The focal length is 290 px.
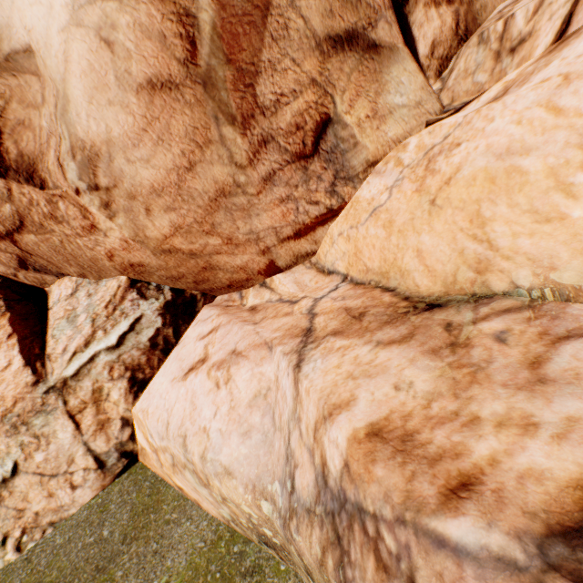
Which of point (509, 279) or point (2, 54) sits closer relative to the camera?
point (509, 279)

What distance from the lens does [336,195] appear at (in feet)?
20.9

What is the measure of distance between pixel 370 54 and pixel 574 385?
725 centimetres

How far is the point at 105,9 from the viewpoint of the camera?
4336 mm

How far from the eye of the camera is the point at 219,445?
4.58 metres

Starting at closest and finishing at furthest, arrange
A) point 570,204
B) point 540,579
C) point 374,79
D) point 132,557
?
point 540,579 → point 570,204 → point 132,557 → point 374,79

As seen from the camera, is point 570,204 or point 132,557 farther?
point 132,557

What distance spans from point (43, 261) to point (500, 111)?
30.1ft

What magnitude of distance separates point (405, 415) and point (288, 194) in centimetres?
482

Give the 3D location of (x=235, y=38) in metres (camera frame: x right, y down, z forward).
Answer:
(-1.00, -4.49, 5.18)

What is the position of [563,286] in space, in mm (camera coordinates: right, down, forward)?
(2833, -52, 3037)

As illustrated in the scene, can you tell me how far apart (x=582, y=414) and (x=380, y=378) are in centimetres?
149

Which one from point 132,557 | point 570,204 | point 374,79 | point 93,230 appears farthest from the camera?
point 374,79

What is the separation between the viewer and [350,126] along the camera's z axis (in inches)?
238

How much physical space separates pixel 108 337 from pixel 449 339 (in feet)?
22.0

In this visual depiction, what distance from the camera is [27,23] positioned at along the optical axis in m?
4.79

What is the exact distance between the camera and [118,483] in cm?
625

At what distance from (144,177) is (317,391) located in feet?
16.1

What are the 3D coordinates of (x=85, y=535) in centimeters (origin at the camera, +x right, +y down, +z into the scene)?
(-392, 463, 554)

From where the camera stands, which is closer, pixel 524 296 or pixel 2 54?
pixel 524 296

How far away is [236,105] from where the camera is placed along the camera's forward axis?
205 inches

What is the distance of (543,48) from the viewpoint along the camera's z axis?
4.60m

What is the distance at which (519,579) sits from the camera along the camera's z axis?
132cm
